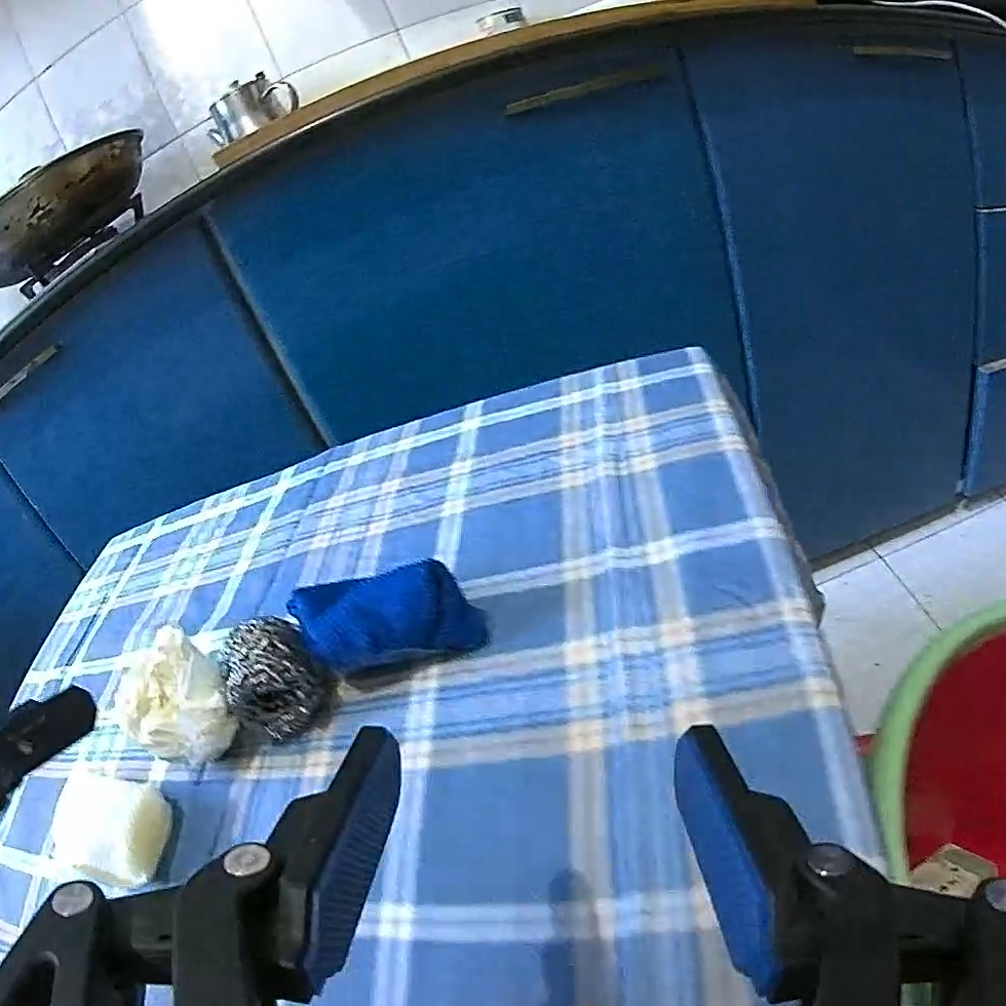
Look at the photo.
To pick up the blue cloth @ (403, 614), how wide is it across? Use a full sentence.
The span of the blue cloth @ (403, 614) from edge to edge is 37mm.
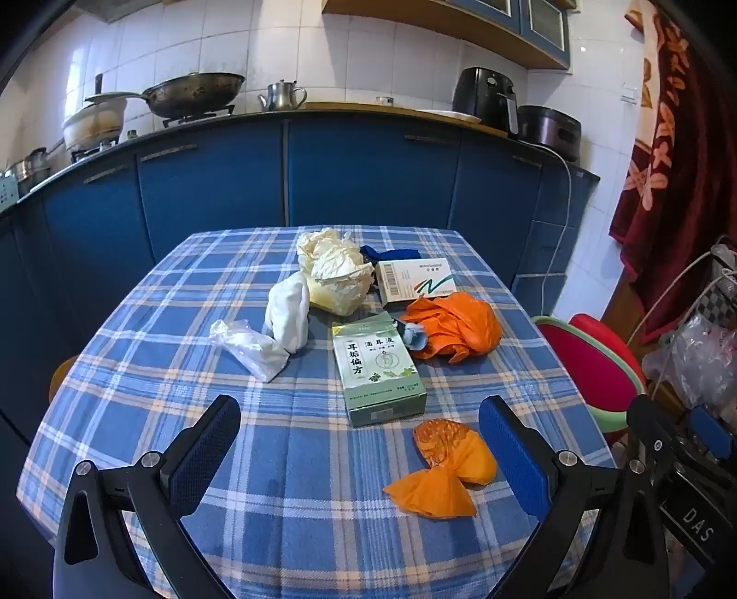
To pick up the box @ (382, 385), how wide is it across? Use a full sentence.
The span of the box @ (382, 385) from edge to edge is 56mm.
